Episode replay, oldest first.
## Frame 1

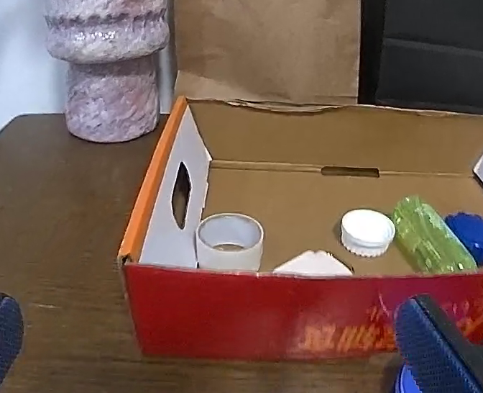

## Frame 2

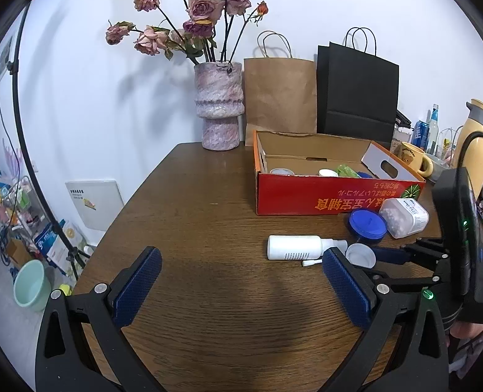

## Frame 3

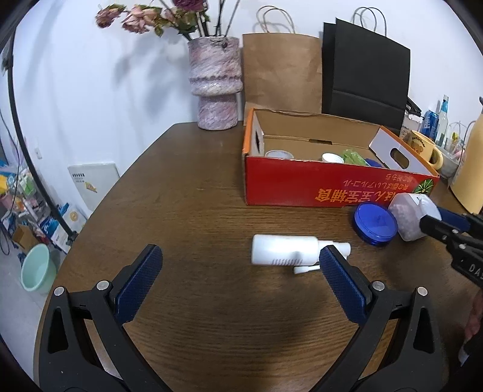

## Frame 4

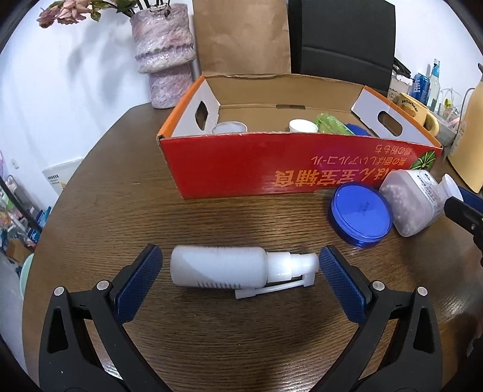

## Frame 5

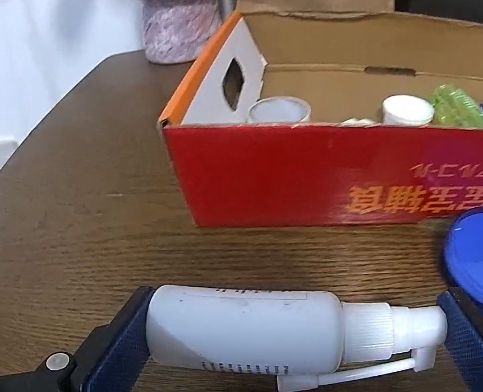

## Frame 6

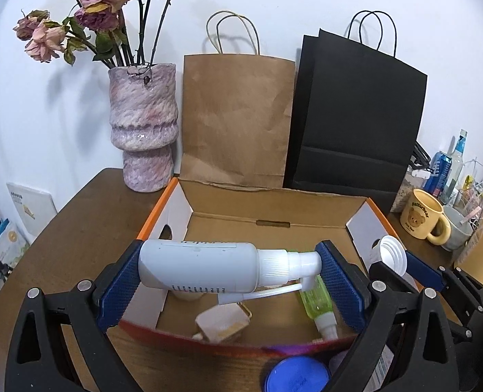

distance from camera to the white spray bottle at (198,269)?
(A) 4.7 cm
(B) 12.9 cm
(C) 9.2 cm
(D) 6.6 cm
C
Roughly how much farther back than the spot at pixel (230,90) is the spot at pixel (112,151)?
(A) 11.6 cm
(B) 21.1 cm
A
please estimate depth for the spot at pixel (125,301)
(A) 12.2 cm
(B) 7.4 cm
B
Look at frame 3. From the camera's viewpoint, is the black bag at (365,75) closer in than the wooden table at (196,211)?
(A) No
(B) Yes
A
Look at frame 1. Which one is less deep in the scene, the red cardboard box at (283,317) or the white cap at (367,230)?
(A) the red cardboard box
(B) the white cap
A
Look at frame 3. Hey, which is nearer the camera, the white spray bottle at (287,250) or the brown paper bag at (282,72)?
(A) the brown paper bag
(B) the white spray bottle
B
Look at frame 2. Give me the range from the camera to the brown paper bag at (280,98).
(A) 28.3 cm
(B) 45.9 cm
B
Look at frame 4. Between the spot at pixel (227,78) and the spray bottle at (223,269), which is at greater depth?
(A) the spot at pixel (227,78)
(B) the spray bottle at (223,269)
A
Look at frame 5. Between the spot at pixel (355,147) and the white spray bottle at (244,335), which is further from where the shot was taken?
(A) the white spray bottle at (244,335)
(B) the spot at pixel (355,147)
B
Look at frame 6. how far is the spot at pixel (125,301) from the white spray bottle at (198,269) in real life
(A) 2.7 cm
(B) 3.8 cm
B
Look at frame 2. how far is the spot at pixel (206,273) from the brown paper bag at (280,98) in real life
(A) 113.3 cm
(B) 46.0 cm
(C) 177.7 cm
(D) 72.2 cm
B
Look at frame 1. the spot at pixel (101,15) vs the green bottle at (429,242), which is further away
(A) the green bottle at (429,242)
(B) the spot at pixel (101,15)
B
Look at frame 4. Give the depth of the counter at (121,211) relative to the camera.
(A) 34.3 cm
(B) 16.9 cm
B
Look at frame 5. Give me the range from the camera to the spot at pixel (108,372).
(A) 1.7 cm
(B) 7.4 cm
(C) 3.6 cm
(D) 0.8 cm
B
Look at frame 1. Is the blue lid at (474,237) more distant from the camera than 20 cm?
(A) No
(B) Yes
B
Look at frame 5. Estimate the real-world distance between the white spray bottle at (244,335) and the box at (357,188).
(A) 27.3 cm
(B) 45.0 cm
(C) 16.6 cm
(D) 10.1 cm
D
